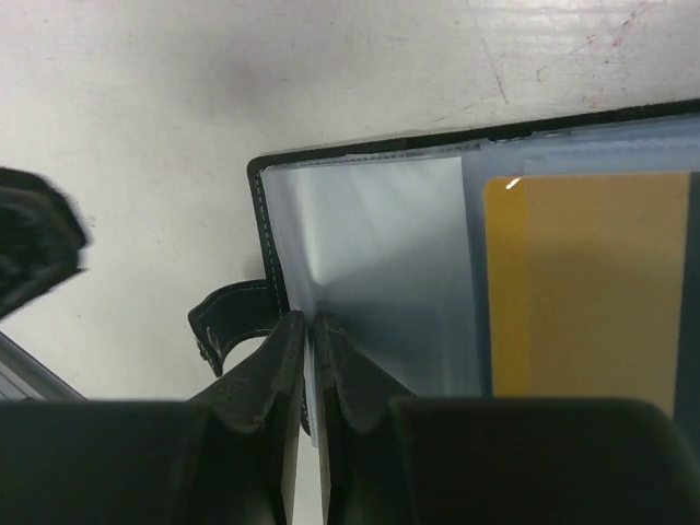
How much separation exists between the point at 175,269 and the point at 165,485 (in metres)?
0.176

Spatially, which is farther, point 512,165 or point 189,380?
point 189,380

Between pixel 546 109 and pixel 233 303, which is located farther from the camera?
pixel 233 303

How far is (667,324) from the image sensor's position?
3.51 inches

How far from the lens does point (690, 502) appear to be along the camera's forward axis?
0.031m

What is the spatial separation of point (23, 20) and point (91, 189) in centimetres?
7.9

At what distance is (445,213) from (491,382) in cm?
4.2

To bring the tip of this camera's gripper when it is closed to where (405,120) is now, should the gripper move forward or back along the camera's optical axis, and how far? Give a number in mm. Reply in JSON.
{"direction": "back", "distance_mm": 28}

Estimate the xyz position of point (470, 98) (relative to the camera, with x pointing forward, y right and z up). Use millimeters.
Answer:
(111, 28, 37)

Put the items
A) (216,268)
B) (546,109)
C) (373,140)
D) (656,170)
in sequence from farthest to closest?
(216,268), (373,140), (546,109), (656,170)

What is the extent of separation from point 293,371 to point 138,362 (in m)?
0.169

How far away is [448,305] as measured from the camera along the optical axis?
4.93 inches

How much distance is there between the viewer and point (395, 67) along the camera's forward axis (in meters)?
0.117

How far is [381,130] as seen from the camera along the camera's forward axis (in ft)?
0.410

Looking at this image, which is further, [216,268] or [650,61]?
[216,268]

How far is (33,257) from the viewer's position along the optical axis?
6.3 centimetres

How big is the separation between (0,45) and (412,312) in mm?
237

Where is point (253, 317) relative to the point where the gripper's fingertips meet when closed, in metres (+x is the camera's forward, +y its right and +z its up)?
(0.010, -0.020, -0.001)

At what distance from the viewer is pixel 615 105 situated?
9.6 cm

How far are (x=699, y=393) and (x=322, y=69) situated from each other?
0.364 feet

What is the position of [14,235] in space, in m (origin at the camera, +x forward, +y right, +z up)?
(0.061, -0.045, 0.004)

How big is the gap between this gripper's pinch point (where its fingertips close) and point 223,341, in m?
0.028

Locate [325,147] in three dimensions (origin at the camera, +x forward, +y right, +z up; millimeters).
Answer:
(136, -7, 33)

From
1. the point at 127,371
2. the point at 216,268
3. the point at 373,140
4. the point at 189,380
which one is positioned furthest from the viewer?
the point at 127,371

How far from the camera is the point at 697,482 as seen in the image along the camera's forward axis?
0.032m

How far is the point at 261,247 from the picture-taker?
16.0 centimetres

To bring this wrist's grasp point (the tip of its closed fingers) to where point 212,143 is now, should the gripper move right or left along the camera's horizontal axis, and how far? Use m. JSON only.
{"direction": "left", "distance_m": 0.034}
